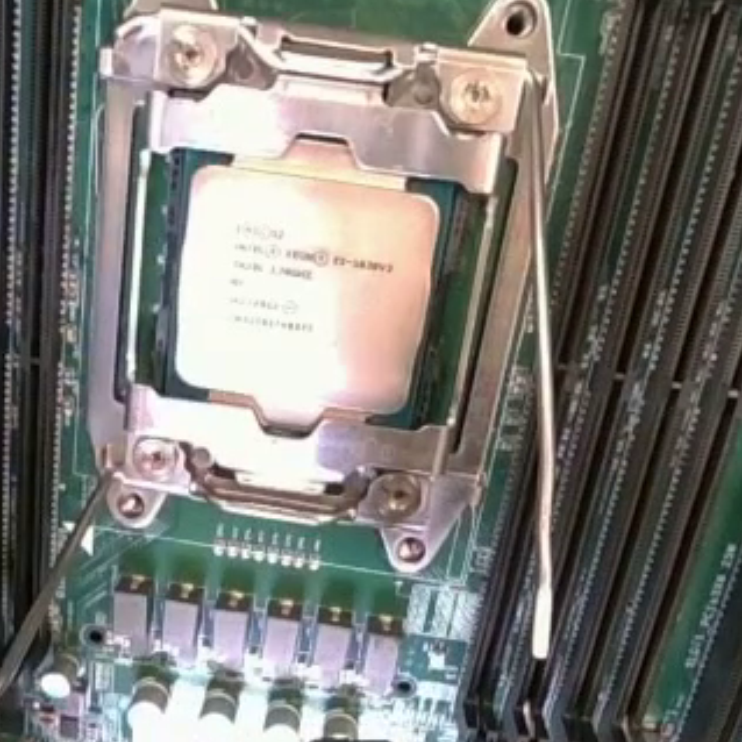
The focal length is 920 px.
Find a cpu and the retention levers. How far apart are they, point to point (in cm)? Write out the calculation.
Cpu: at (317, 287), depth ≈ 15.8 cm
Retention levers: at (543, 364), depth ≈ 16.3 cm
Gap across the image ≈ 4.2 cm
Depth gap = 16.3 − 15.8 = 0.5 cm
Distance = √(gap across the image² + depth gap²) = √(4.2² + 0.5²) = 4.2 cm
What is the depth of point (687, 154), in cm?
14.9
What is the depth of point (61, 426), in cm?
18.1
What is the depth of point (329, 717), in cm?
19.8
